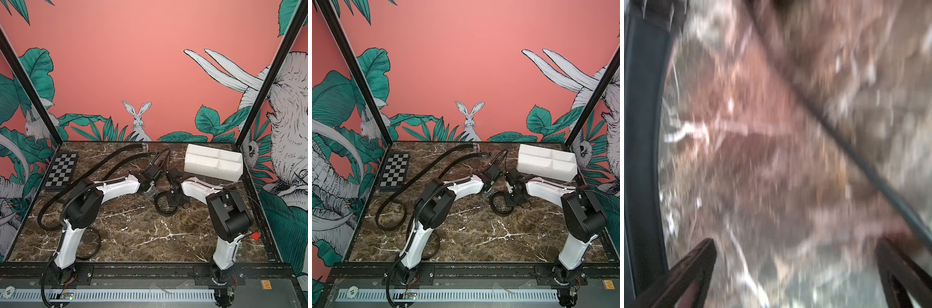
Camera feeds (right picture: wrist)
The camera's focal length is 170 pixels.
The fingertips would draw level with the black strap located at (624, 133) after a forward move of 5.4 inches.
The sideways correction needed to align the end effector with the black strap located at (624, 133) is 8.3 inches to the left.
